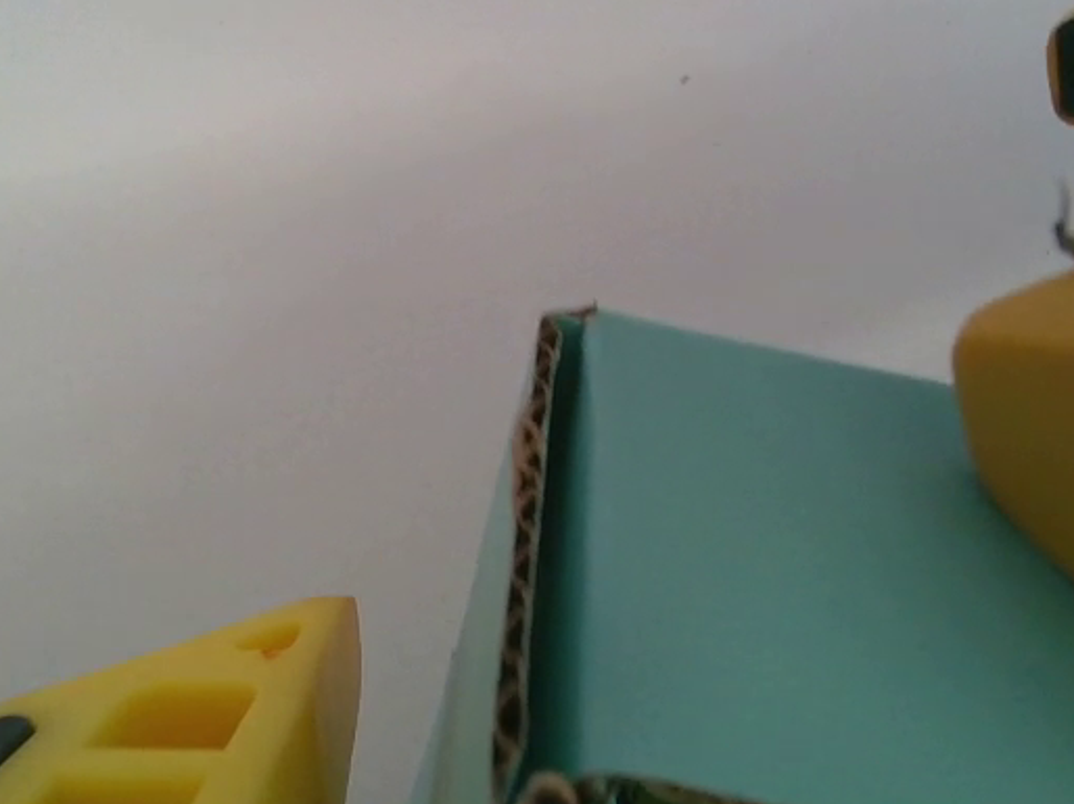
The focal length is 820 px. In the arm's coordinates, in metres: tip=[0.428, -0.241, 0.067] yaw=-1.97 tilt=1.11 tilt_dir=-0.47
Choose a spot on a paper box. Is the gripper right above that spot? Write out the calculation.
Paper box: pixel (876, 658)
Where the gripper would land: (439, 727)
Offset right in the image ≈ 0.024 m
Offset up in the image ≈ -0.011 m, ignoring height (the point only appears above the landing spot because of the viewpoint)
Image right, in the arm's axes = (cos(yaw), sin(yaw)) = (cos(-1.97), sin(-1.97)) = (-0.389, -0.921)
Image up, in the arm's axes = (-sin(yaw), cos(yaw)) = (0.921, -0.389)
Move = offset right · image right + offset up · image up = 0.024 · (-0.389, -0.921) + (-0.011) · (0.921, -0.389) = (-0.019, -0.018) m
New position = tip + move = (0.428, -0.241) + (-0.019, -0.018) = (0.409, -0.259) m
Distance to move = √((-0.019)² + (-0.018)²) = 0.026 m
Lined up (within 0.02 m)? 0.026 ≥ 0.02, so no
